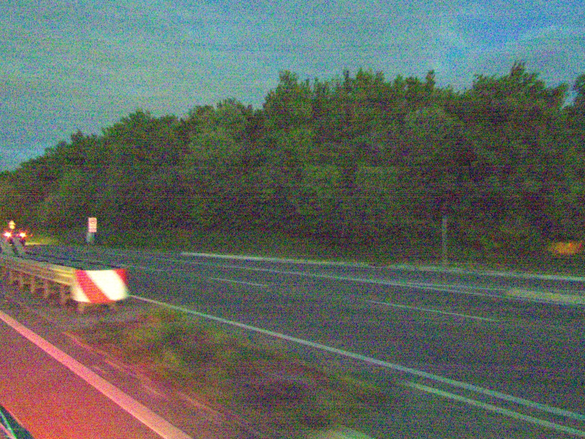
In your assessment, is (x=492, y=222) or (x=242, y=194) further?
(x=242, y=194)

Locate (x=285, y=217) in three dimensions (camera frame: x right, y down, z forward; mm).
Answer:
(-466, -108, 27904)

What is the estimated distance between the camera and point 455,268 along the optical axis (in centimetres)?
1802

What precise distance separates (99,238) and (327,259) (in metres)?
34.9

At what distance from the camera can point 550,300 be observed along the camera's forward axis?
29.6 feet

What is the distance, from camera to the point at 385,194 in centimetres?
2655

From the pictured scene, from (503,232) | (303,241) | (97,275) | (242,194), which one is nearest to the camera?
(97,275)

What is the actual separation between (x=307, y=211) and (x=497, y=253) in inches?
466

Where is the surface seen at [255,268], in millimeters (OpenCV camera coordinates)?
(-1615, 2082, 16871)

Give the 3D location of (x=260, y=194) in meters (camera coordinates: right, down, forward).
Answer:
(-2.34, -1.78, 28.40)

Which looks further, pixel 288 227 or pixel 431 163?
pixel 288 227

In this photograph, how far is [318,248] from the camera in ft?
84.6

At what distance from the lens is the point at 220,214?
3328cm

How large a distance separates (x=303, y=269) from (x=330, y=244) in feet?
30.2

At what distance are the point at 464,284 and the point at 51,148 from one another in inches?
3430

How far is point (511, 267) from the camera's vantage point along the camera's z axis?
20.1m

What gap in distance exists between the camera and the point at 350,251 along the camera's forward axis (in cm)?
2431

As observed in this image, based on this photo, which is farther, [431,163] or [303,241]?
[303,241]

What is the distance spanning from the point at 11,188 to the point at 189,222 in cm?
5579

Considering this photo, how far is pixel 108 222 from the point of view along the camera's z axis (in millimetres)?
48853

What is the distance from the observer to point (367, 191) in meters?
24.7

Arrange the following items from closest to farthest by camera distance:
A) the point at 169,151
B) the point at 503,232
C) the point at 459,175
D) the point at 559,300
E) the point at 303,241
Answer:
the point at 559,300 → the point at 503,232 → the point at 459,175 → the point at 303,241 → the point at 169,151

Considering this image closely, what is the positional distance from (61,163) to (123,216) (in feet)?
135
